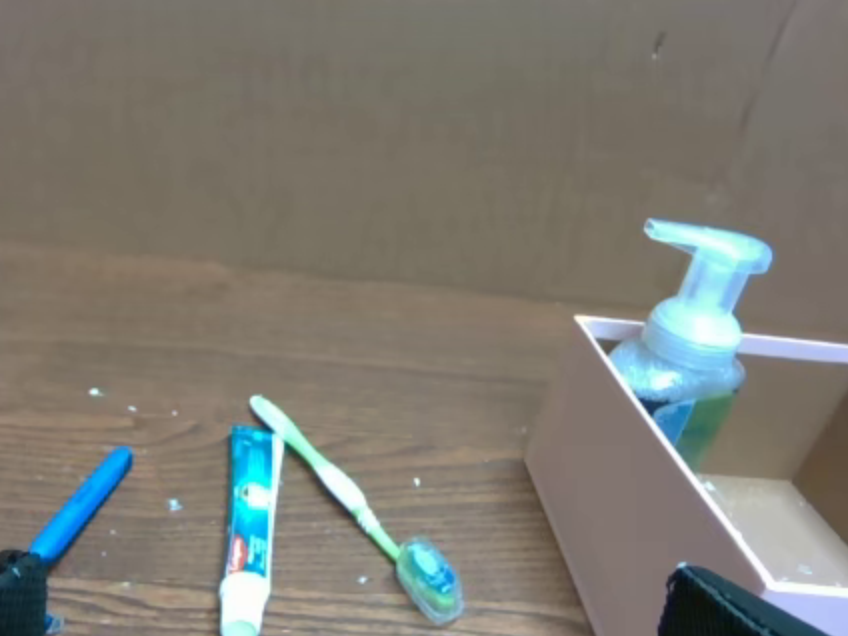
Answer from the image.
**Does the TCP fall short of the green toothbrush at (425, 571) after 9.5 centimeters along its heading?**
yep

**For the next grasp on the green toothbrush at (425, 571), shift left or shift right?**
right

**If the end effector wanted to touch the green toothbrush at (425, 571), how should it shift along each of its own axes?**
3.4 centimeters to the right, 14.6 centimeters down, 15.5 centimeters forward

